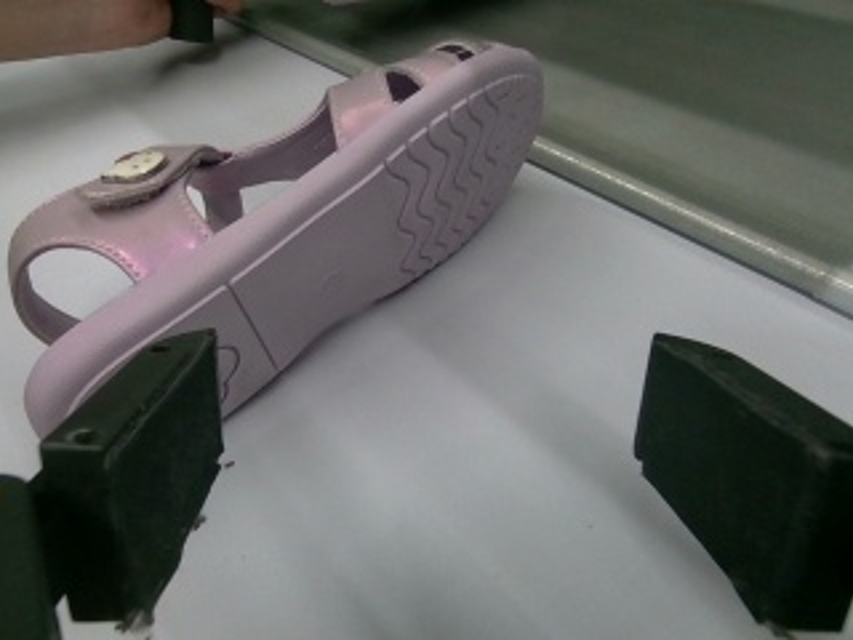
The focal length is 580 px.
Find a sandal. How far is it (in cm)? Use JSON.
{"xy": [403, 156], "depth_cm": 14.8}
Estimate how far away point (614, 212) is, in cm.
21.5
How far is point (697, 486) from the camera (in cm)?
8.3
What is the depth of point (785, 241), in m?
0.194
